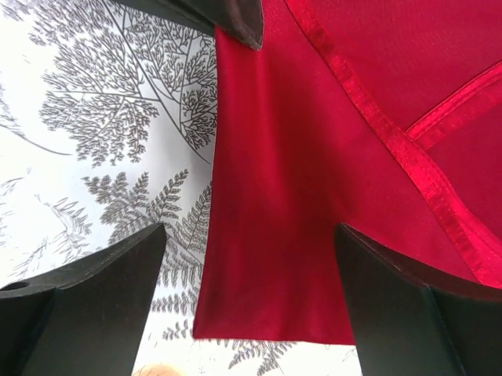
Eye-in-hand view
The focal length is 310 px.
### find the forward offset of the red cloth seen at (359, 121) from the fingertips along the gripper's axis
4.7 cm in the pointing direction.

### left or right for the red cloth
Hmm, right.

